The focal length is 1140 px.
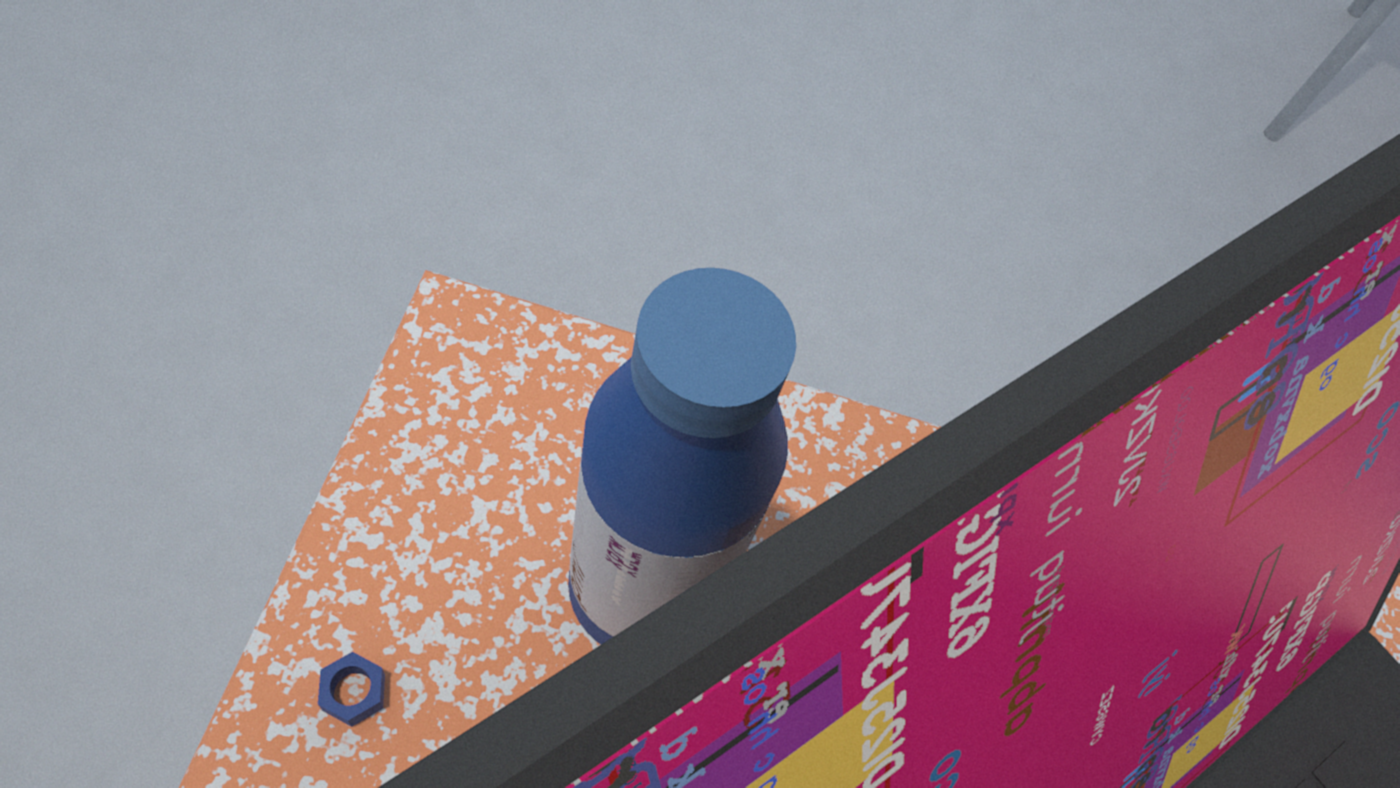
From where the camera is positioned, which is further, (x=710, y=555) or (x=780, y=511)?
(x=780, y=511)

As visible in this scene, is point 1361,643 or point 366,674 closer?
point 366,674

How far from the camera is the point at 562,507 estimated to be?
1.134ft

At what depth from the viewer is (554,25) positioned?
1.709 metres

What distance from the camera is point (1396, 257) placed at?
192mm

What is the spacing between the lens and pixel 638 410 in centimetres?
22.4

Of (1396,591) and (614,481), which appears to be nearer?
(614,481)

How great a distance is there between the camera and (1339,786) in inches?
12.77

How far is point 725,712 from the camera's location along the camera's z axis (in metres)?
0.138

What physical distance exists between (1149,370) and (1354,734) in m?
0.240

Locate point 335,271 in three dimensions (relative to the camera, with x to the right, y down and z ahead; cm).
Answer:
(-46.8, -15.7, 146.0)

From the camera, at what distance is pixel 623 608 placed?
29.1 centimetres

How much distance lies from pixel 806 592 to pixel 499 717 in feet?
0.125

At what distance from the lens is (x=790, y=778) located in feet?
0.519

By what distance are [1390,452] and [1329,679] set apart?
117 mm

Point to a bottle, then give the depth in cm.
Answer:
(680,447), 22.2 cm

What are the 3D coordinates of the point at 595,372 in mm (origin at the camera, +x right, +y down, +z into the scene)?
(-34, -7, 369)

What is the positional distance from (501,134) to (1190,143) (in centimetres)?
105.9
